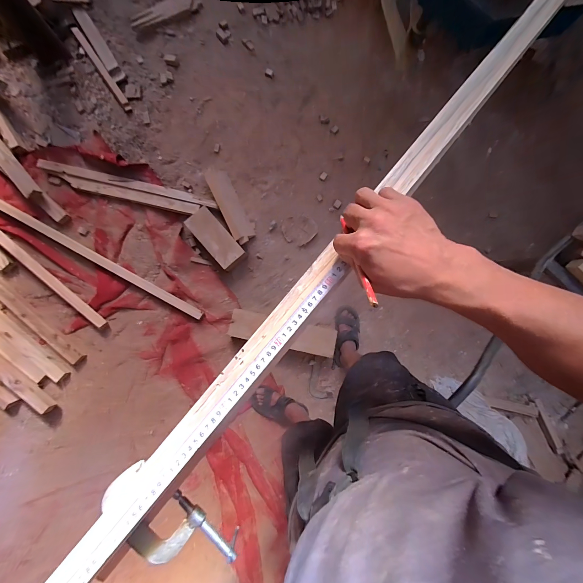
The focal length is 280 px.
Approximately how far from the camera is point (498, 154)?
1.342 metres

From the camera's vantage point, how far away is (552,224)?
125.4 centimetres

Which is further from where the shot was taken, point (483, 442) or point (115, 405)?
point (115, 405)

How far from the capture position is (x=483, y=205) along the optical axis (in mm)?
1328

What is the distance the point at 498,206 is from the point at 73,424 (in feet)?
7.266

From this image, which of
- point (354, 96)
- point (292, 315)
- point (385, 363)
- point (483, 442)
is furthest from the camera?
point (354, 96)

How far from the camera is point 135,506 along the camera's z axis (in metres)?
0.324

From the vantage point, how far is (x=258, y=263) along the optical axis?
128.8 cm

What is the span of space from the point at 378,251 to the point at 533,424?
1572mm

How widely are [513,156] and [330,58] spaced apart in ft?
3.522

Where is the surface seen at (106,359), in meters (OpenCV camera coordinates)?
(-0.811, 0.299, 1.252)

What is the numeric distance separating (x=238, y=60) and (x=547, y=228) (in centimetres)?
168.9

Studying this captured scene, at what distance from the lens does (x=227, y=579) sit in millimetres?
1148

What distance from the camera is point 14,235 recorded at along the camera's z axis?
1243mm

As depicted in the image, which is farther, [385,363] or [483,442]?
[385,363]

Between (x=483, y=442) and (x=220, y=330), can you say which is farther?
(x=220, y=330)

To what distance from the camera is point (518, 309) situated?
236 mm

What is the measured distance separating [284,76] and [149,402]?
166.9 cm

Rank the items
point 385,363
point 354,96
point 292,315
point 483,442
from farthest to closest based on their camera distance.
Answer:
point 354,96 → point 385,363 → point 483,442 → point 292,315

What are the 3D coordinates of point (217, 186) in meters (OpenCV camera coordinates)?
(-0.322, -0.462, 1.216)

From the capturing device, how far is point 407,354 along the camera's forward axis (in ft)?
4.233

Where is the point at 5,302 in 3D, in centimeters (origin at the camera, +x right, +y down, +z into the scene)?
(-124.1, 4.9, 124.0)

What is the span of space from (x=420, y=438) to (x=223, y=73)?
163.5 centimetres
